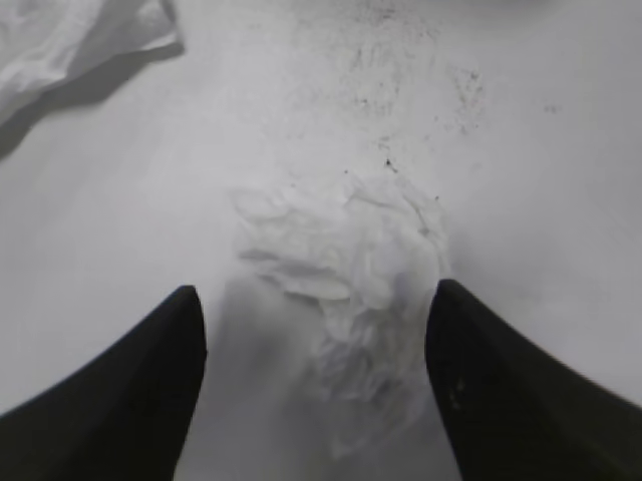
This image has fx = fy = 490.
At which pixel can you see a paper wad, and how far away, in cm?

column 346, row 265, 14 centimeters

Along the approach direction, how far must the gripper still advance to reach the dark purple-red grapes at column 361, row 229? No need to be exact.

Dark purple-red grapes not visible

